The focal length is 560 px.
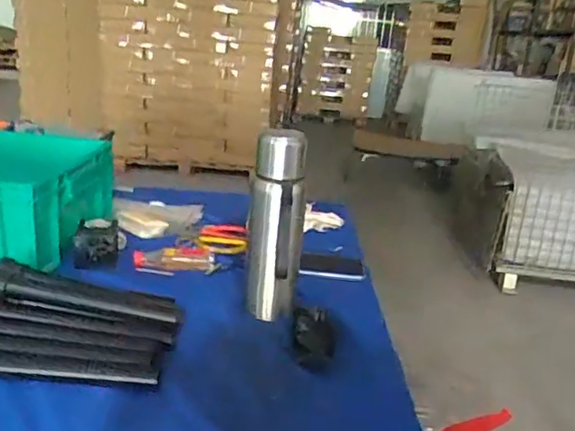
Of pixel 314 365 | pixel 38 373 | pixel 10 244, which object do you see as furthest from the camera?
pixel 10 244

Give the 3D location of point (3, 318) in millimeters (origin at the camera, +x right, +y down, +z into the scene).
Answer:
(-337, 123, 666)

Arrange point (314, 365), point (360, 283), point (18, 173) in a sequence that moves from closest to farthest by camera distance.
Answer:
point (314, 365)
point (360, 283)
point (18, 173)

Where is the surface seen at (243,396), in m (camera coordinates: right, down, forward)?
(-0.047, 0.193, 0.599)

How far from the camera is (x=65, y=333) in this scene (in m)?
0.655

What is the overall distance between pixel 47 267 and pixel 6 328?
0.683 ft

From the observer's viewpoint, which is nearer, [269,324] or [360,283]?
[269,324]

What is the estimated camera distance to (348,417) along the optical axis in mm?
590

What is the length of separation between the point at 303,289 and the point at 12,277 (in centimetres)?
38.7

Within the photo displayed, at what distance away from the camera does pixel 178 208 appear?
1172 millimetres

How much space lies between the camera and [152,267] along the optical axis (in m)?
0.870

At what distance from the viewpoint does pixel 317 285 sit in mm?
860

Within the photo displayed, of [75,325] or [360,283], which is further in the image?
[360,283]

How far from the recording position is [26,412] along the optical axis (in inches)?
20.84

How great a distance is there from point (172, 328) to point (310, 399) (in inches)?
7.32

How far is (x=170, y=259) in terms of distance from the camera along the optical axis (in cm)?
87.7

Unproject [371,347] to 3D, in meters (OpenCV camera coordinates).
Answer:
(0.106, 0.167, 0.711)

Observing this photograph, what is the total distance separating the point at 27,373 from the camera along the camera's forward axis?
1.916 ft

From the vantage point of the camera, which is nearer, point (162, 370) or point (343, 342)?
point (162, 370)

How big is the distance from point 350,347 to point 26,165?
717mm

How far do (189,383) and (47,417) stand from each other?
141 mm

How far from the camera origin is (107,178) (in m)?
0.978

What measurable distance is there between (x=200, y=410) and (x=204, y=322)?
15.7 cm
